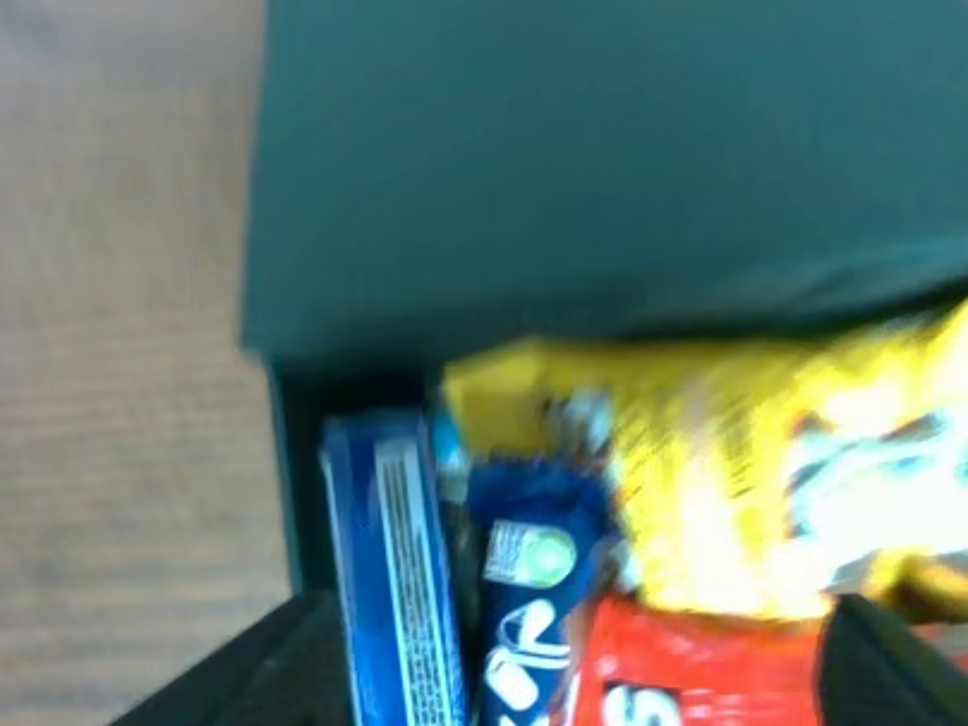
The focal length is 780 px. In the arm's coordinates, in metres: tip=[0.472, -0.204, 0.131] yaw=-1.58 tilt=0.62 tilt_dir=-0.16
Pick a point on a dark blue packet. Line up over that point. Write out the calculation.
Dark blue packet: at (535, 501)
Spot straight below the gripper: (538, 569)
Offset right in the picture ≈ -0.001 m
Offset up in the picture ≈ 0.014 m
Picture right, in the arm's axes = (cos(yaw), sin(yaw)) = (cos(-1.58), sin(-1.58)) = (-0.009, -1.000)
Picture up, in the arm's axes = (-sin(yaw), cos(yaw)) = (1.000, -0.009)
Move = offset right × picture right + offset up × picture up = -0.001 × (-0.009, -1.000) + 0.014 × (1.000, -0.009) = (0.014, 0.001) m
Target = tip + move = (0.472, -0.204) + (0.014, 0.001) = (0.486, -0.203) m
Length of the move = √(0.014² + 0.001²) = 0.014 m
Already lined up (within 0.02 m)? 0.014 < 0.02, so yes
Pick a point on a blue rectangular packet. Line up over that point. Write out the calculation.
Blue rectangular packet: at (374, 451)
Spot straight below the gripper: (538, 569)
Offset right in the picture ≈ -0.034 m
Offset up in the picture ≈ 0.025 m
Picture right, in the arm's axes = (cos(yaw), sin(yaw)) = (cos(-1.58), sin(-1.58)) = (-0.009, -1.000)
Picture up, in the arm's axes = (-sin(yaw), cos(yaw)) = (1.000, -0.009)
Move = offset right × picture right + offset up × picture up = -0.034 × (-0.009, -1.000) + 0.025 × (1.000, -0.009) = (0.025, 0.034) m
Target = tip + move = (0.472, -0.204) + (0.025, 0.034) = (0.497, -0.170) m
Length of the move = √(0.025² + 0.034²) = 0.042 m
Already lined up (within 0.02 m)? 0.042 ≥ 0.02, so no
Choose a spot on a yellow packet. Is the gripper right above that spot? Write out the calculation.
Yellow packet: at (818, 463)
Spot straight below the gripper: (538, 569)
Offset right in the picture ≈ 0.064 m
Offset up in the picture ≈ 0.023 m
Picture right, in the arm's axes = (cos(yaw), sin(yaw)) = (cos(-1.58), sin(-1.58)) = (-0.009, -1.000)
Picture up, in the arm's axes = (-sin(yaw), cos(yaw)) = (1.000, -0.009)
Move = offset right × picture right + offset up × picture up = 0.064 × (-0.009, -1.000) + 0.023 × (1.000, -0.009) = (0.022, -0.064) m
Target = tip + move = (0.472, -0.204) + (0.022, -0.064) = (0.494, -0.268) m
Length of the move = √(0.022² + (-0.064)²) = 0.068 m
Lined up (within 0.02 m)? 0.068 ≥ 0.02, so no
